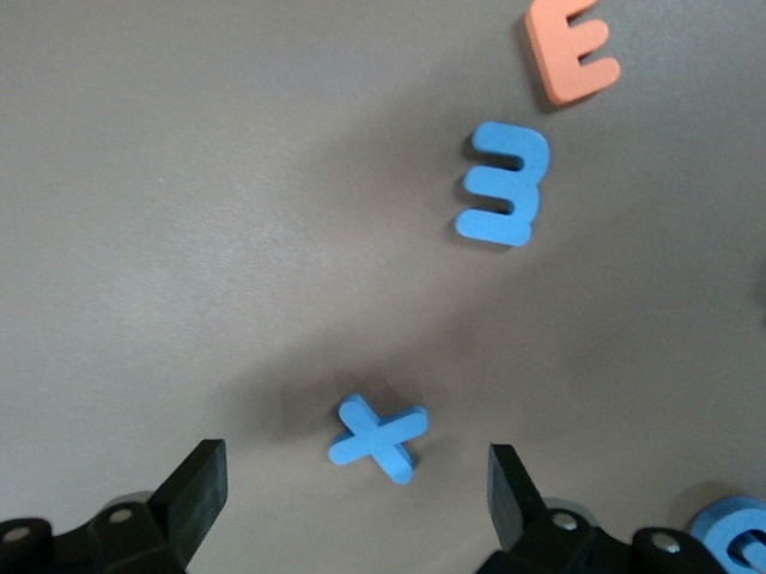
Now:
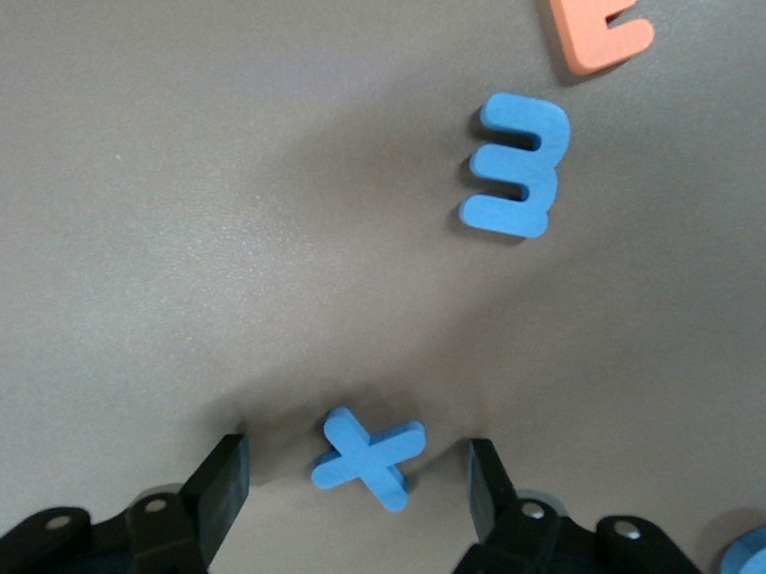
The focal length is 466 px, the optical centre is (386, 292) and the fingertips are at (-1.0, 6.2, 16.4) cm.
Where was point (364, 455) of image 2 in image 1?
[374, 435]
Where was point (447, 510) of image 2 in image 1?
[447, 483]
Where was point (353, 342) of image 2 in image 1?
[364, 337]
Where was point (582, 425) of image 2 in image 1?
[565, 408]
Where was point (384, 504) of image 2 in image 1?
[392, 477]
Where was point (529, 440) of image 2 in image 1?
[519, 422]
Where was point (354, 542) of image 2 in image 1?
[367, 511]
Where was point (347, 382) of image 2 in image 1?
[359, 371]
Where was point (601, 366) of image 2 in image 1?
[581, 356]
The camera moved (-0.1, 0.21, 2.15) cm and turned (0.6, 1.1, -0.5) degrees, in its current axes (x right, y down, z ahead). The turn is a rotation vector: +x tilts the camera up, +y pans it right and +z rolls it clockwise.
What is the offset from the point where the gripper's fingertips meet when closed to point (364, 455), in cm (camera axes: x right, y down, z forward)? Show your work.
Match in image 1: (374, 435)
Lens distortion: small
Corrected for the turn = (374, 435) rotated by (-0.6, -1.1, 0.5) degrees = (364, 440)
Parallax in y = 440 - 455 = -15 px
Pixels from centre = 440 - 292 = 148 px
Depth = (focal length · move down - pixels from centre · move ahead) / parallax = (466 · 0.21 - 148 · 2.15) / (-15) = (97.86 - 318.2) / (-15) = -220.34 / (-15) = 14.7 cm
Right of the camera = (x - centre x) · depth / focal length = (364 - 386) · 14.7 / 466 = -0.7 cm
Down from the camera = (y - centre y) · depth / focal length = (455 - 292) · 14.7 / 466 = 5.1 cm
Offset = (right, down, depth) - fingertips = (-0.7, 5.1, 14.7) - (-1.0, 6.2, 16.4) = (0.3, -1.1, -1.7) cm
Would closing now pinch that exact spot? maybe
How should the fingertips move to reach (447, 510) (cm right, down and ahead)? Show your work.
Match in image 1: (447, 483)
Lens distortion: small
Corrected for the turn = (447, 483) rotated by (-0.6, -1.1, 0.5) degrees = (436, 489)
Parallax in y = 489 - 510 = -21 px
Pixels from centre = 489 - 292 = 197 px
Depth = (focal length · move down - pixels from centre · move ahead) / parallax = (466 · 0.21 - 197 · 2.15) / (-21) = (97.86 - 423.55) / (-21) = -325.69 / (-21) = 15.5 cm
Right of the camera = (x - centre x) · depth / focal length = (447 - 386) · 15.5 / 466 = 2.0 cm
Down from the camera = (y - centre y) · depth / focal length = (510 - 292) · 15.5 / 466 = 7.3 cm
Offset = (right, down, depth) - fingertips = (2.0, 7.3, 15.5) - (-1.0, 6.2, 16.4) = (3.0, 1.1, -0.9) cm
Would closing now pinch that exact spot? maybe
